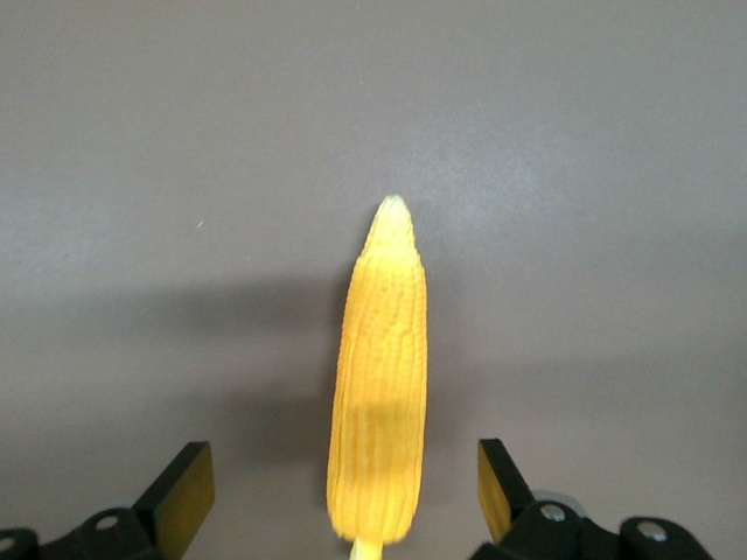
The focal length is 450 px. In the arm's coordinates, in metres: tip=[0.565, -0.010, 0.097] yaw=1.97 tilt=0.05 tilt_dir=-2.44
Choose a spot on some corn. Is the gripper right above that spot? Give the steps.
Corn: pixel (381, 397)
Going straight down, the gripper lands at: (354, 397)
Offset right in the image ≈ 0.013 m
Offset up in the image ≈ 0.000 m
Image right, in the arm's axes = (cos(yaw), sin(yaw)) = (cos(1.97), sin(1.97)) = (-0.389, 0.921)
Image up, in the arm's axes = (-sin(yaw), cos(yaw)) = (-0.921, -0.389)
Move = offset right * image right + offset up * image up = 0.013 * (-0.389, 0.921) + 0.000 * (-0.921, -0.389) = (-0.005, 0.012) m
Goal = tip + move = (0.565, -0.010) + (-0.005, 0.012) = (0.560, 0.002) m
Distance to move = sqrt((-0.005)^2 + 0.012^2) = 0.013 m
Lined up (within 0.02 m)? 0.013 < 0.02, so yes
